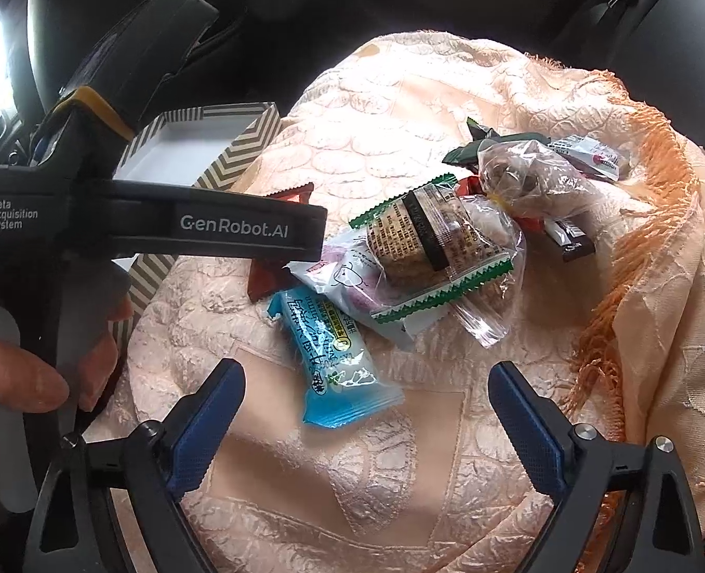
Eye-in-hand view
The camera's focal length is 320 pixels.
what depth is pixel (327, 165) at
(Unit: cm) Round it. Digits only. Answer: 25
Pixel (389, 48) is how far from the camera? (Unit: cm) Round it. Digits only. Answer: 44
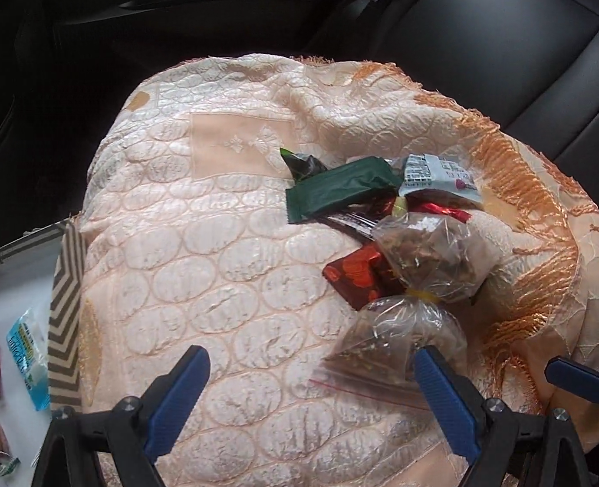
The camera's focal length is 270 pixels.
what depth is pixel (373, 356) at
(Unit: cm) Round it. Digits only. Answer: 12
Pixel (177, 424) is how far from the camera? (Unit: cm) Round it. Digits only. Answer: 7
